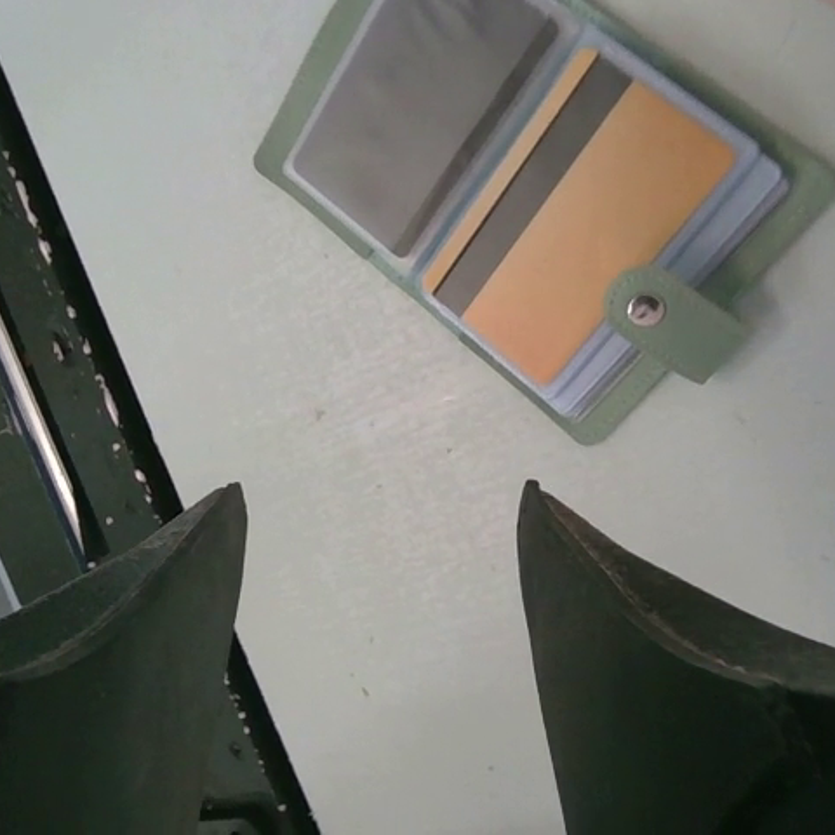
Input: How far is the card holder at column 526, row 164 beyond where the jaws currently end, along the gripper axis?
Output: Still 12.0cm.
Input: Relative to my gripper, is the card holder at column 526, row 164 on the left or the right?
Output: Right, no doubt.
